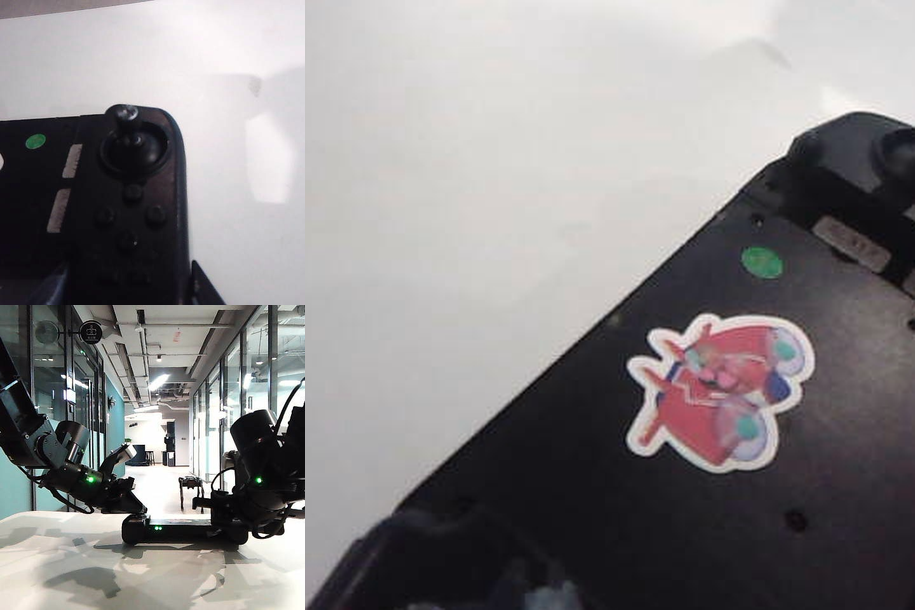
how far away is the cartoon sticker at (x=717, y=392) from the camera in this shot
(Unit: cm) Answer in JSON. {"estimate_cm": 15.4}
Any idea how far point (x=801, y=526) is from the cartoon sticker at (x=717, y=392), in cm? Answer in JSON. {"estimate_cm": 3.0}
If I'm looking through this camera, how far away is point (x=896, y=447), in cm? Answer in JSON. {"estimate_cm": 15.6}
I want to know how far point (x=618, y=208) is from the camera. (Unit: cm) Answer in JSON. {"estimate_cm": 21.3}
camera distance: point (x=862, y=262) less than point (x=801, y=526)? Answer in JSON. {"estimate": false}
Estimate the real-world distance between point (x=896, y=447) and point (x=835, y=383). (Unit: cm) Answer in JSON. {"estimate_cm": 1.7}
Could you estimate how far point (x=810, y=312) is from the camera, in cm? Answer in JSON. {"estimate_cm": 17.4}
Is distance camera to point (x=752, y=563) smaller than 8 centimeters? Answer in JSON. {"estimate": false}
